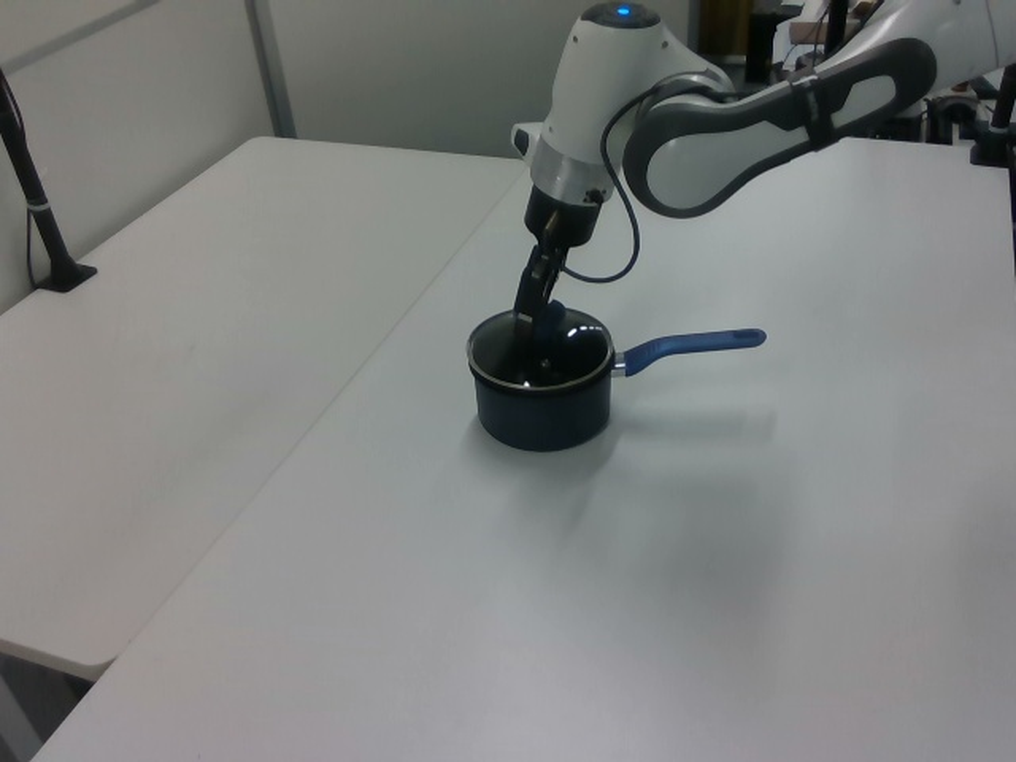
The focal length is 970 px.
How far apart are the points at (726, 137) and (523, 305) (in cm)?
29.9
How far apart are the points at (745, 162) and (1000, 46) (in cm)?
22.0
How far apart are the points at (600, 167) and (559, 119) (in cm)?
5.9
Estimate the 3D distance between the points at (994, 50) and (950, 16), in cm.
5.0
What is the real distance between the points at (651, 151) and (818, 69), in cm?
14.8
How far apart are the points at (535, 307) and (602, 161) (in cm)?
16.8
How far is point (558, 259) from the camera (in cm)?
101.6
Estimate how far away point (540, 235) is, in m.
0.984
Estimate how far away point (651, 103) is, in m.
0.860
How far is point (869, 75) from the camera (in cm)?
77.3
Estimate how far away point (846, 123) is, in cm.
79.4
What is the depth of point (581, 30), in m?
0.862
